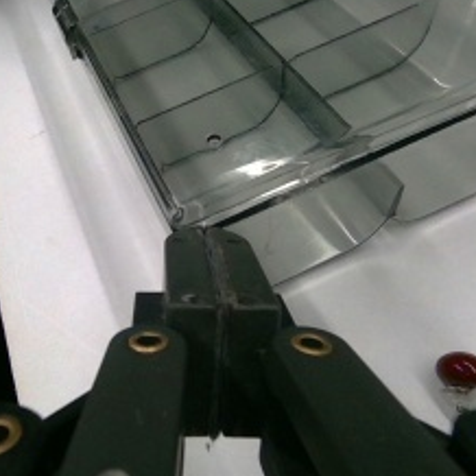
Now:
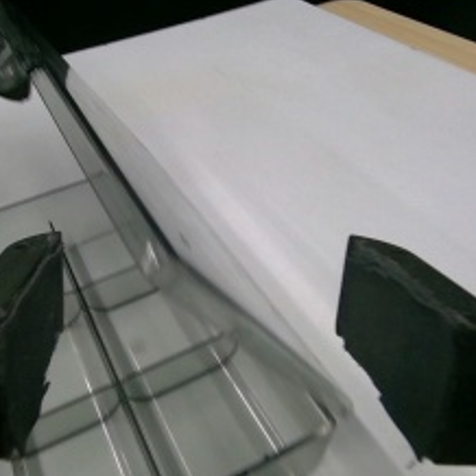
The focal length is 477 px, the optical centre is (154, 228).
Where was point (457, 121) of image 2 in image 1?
out of view
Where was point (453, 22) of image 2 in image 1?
out of view
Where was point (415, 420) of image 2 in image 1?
on the gripper
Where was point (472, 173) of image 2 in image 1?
out of view
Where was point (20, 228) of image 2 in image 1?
out of view
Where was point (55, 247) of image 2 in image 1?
on the gripper
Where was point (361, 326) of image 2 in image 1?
on the gripper
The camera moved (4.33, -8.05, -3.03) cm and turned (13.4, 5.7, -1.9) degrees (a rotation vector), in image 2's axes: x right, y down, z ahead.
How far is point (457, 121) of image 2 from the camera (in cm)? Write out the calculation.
In image 1: out of view, so can't triangulate
Depth ≈ 36.1 cm
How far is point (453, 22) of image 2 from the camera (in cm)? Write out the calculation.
In image 1: out of view, so can't triangulate
Depth ≈ 132.6 cm
